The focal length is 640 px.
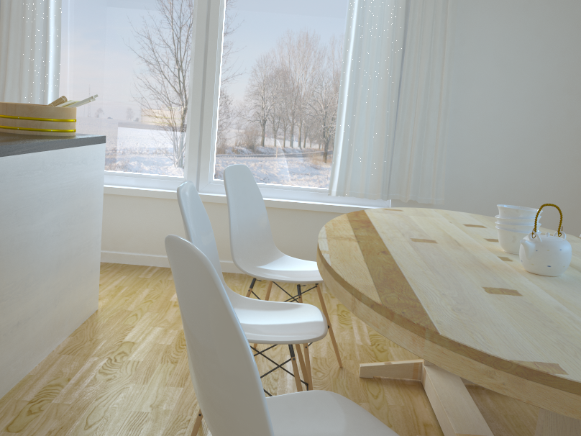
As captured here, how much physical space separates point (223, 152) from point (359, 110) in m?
1.00

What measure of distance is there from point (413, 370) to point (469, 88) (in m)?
2.21

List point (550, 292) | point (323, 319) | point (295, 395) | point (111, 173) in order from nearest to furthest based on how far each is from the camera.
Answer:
1. point (295, 395)
2. point (550, 292)
3. point (323, 319)
4. point (111, 173)

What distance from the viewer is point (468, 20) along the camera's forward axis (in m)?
4.21

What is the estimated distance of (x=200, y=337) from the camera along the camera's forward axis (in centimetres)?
115

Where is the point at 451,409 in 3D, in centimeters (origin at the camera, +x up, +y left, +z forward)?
(-71, -60, 240)

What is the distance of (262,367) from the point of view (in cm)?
291

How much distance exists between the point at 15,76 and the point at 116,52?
0.68 m

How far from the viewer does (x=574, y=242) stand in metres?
2.53

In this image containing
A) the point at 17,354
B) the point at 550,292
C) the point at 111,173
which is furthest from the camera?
the point at 111,173

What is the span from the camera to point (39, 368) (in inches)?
107

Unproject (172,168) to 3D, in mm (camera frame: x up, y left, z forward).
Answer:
(351, 835, 4519)

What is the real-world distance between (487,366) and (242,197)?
1.80m

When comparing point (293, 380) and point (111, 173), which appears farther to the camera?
point (111, 173)

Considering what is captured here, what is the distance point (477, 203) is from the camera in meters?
4.41

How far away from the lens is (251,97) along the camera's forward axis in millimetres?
4424

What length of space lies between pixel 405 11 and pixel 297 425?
3.33 metres

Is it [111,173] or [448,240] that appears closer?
[448,240]

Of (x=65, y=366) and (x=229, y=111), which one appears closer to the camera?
(x=65, y=366)

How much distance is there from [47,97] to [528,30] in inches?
129

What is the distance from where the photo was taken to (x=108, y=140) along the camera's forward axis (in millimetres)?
4498

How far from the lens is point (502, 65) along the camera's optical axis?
14.0 ft

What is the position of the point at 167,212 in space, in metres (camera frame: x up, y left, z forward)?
(0.04, 0.86, 4.48)
